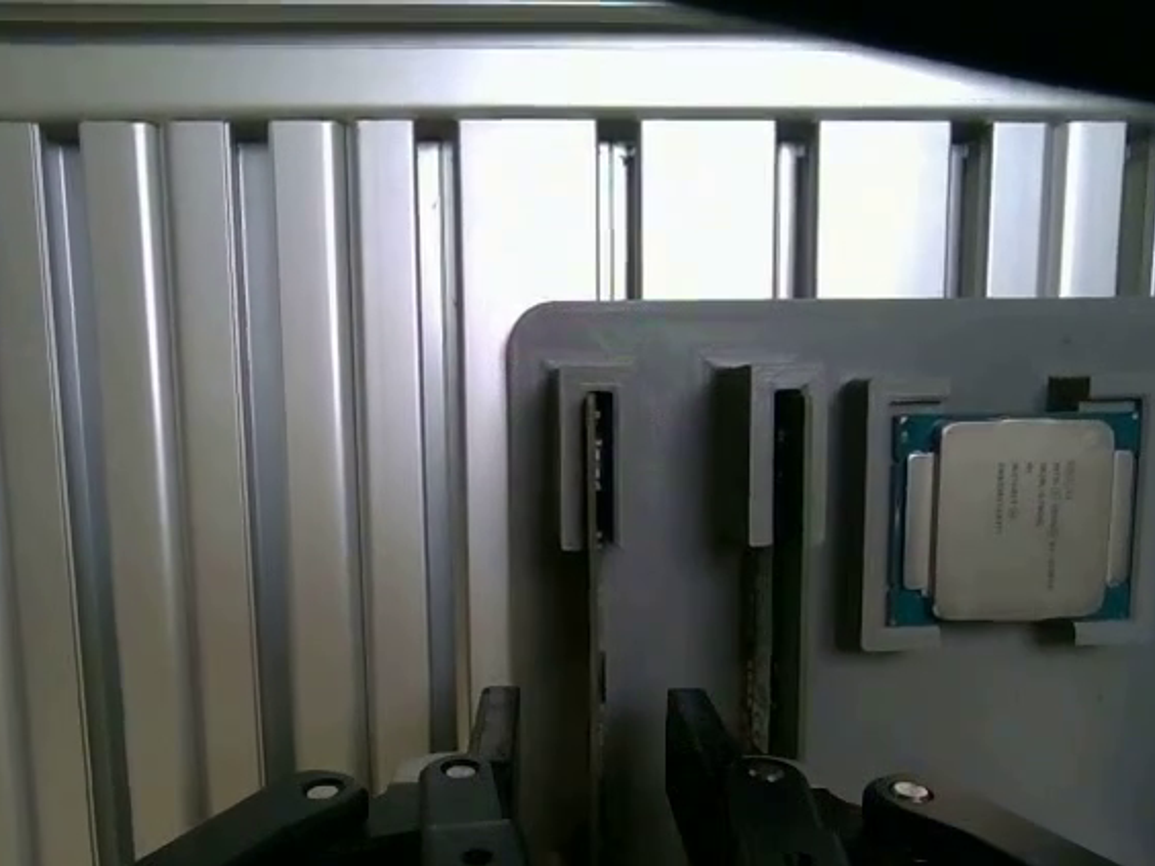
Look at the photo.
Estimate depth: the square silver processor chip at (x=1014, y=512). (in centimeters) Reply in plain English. The square silver processor chip at (x=1014, y=512) appears at a camera distance of 16.6 centimeters.
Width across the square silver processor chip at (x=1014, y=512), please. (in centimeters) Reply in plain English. The width across the square silver processor chip at (x=1014, y=512) works out to 3.9 centimeters.
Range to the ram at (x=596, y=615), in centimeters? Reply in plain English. Measured from the camera, the ram at (x=596, y=615) is 16.0 centimeters away.
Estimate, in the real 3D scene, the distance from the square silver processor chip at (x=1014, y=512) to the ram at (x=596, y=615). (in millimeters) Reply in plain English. Going straight from the square silver processor chip at (x=1014, y=512) to the ram at (x=596, y=615) covers 90 millimeters.
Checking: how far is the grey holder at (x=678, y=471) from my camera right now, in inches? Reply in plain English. From where the picture was taken, the grey holder at (x=678, y=471) is about 7.0 inches away.
